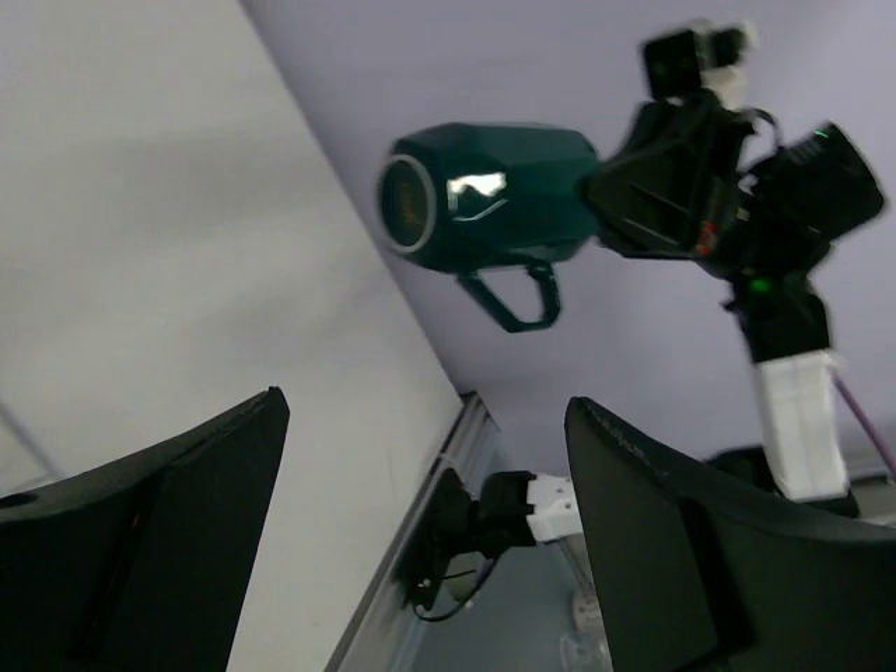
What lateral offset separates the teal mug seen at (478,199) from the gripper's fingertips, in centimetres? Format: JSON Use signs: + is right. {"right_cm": 1.9}
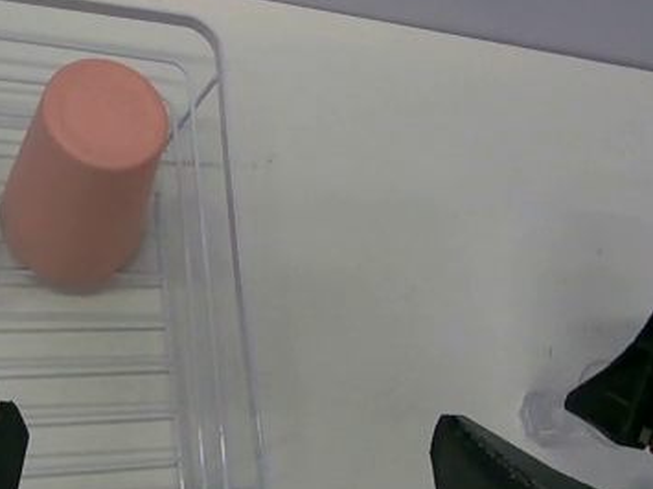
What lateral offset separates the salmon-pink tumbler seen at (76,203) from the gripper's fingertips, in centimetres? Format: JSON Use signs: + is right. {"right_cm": -8.7}
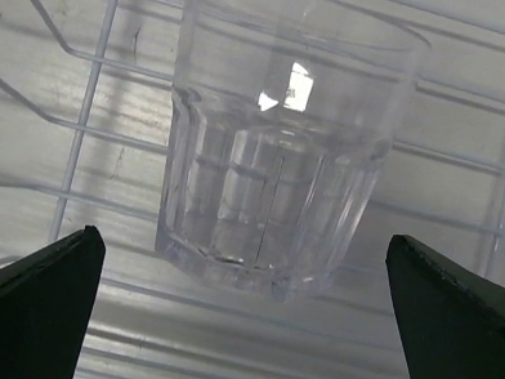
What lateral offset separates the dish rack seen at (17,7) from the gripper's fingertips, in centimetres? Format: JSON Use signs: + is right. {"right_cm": -11.0}
